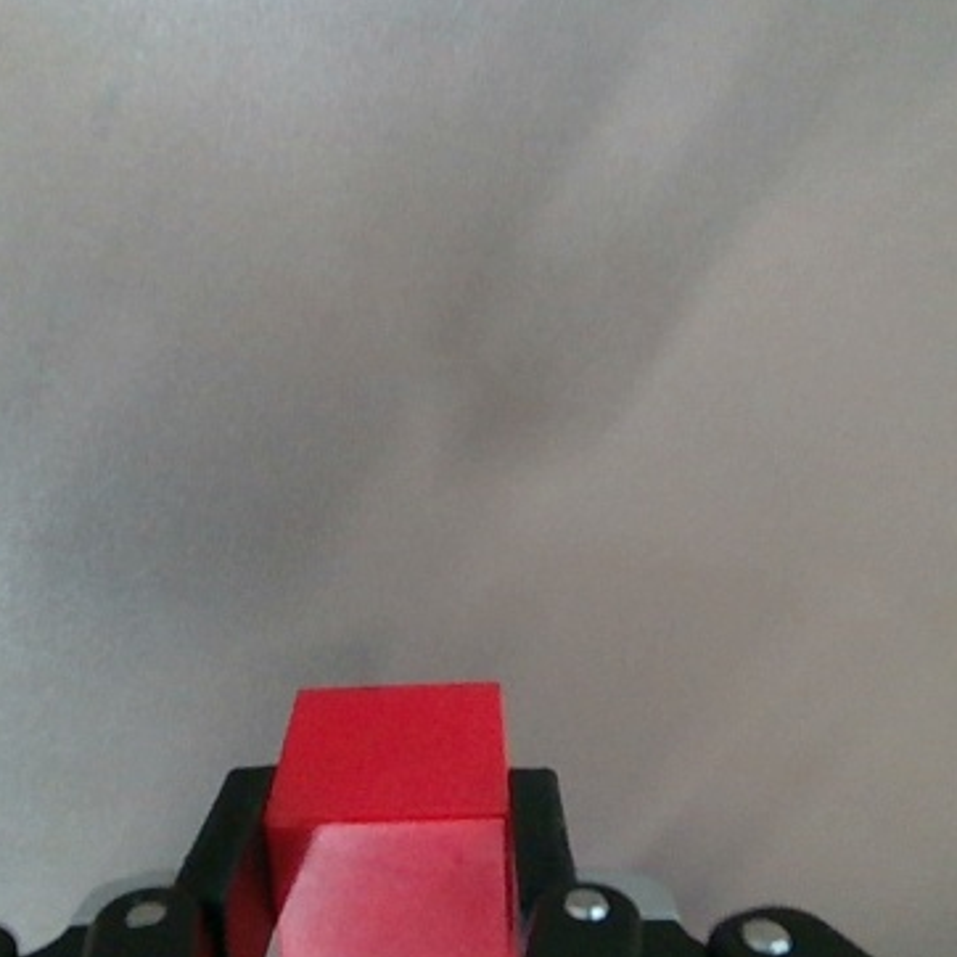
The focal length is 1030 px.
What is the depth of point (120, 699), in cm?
25.6
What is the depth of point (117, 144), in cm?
20.7
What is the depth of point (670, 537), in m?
0.261
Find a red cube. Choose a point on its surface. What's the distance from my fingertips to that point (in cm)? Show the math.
Where the fingertips would meet: at (390, 821), depth ≈ 16.4 cm
Red cube: at (389, 842), depth ≈ 14.2 cm
Forward = object depth - fingertip depth = 14.2 - 16.4 = -2.2 cm
Right of the fingertips ≈ 0.1 cm
Down from the fingertips ≈ -0.5 cm
Distance = √(forward² + right² + down²) = √((-2.2)² + 0.1² + (-0.5)²) = 2.3 cm
